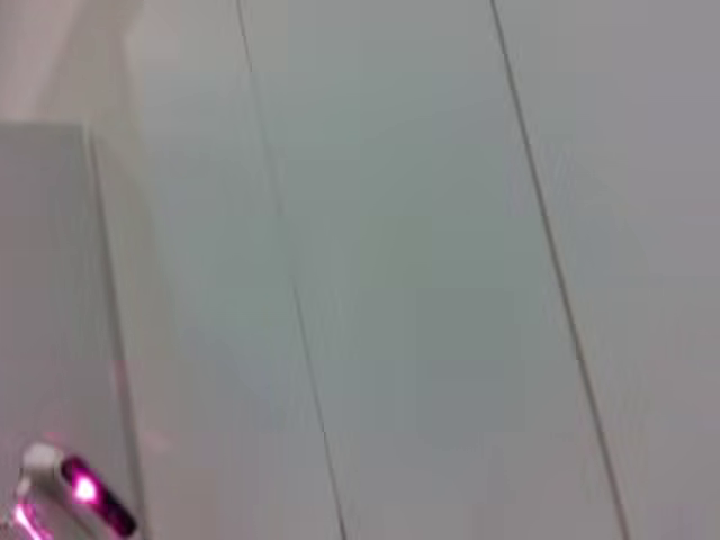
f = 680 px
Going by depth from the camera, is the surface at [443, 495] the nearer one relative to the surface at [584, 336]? No.
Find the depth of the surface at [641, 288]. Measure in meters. Roughly 0.424 m.
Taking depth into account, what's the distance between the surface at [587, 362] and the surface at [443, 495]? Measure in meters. Roughly 0.194 m.
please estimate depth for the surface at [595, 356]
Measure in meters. Roughly 0.453 m.
